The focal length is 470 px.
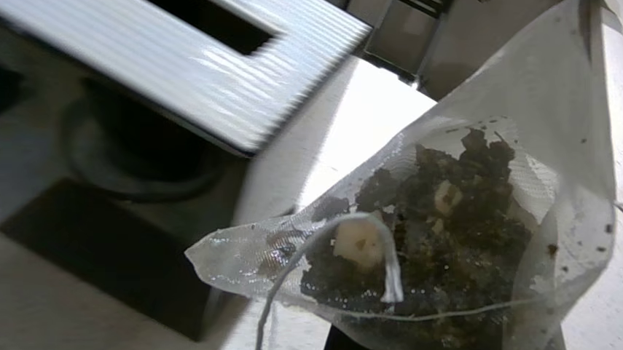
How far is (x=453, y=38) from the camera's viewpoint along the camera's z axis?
1.506 metres

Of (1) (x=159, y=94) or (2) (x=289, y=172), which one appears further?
(2) (x=289, y=172)

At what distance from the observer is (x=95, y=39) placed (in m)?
0.169

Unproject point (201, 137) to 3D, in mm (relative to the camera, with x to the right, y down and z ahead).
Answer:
(-35, -12, 162)

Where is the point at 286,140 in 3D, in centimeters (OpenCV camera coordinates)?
(-0.9, -1.4, 19.1)

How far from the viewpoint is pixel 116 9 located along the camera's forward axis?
182mm

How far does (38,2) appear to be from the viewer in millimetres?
173

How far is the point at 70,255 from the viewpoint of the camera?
256 millimetres

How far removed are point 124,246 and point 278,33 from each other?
0.394 feet

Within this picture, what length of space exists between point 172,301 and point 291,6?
153 millimetres

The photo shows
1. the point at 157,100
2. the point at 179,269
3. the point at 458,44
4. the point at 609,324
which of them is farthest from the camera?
the point at 458,44

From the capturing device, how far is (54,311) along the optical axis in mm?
253

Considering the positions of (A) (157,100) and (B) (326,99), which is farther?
(B) (326,99)

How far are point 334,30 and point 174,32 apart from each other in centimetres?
7.4

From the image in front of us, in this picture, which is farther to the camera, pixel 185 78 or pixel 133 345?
pixel 133 345

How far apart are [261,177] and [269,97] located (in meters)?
0.031

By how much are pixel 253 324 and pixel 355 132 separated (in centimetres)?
21.2

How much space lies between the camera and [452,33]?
1.487 meters

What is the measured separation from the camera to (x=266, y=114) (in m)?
0.173

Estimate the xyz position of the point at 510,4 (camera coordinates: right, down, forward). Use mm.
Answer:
(601, -516, 1358)

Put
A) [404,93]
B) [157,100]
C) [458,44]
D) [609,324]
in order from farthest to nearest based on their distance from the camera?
[458,44], [404,93], [609,324], [157,100]

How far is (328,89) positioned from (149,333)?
157 mm

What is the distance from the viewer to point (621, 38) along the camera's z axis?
0.827 m
